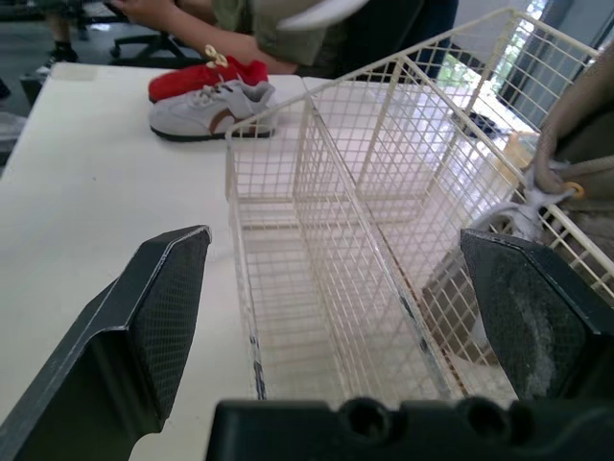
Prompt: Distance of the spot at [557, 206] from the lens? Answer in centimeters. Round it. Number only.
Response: 16

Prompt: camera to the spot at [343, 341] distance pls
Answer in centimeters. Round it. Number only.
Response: 28

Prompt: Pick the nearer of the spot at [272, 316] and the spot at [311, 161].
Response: spot at [272, 316]

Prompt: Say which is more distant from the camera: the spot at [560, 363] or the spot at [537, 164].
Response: spot at [537, 164]

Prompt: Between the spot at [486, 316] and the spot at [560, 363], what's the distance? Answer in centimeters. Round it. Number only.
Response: 2

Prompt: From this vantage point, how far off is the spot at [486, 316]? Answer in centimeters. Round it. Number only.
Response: 9

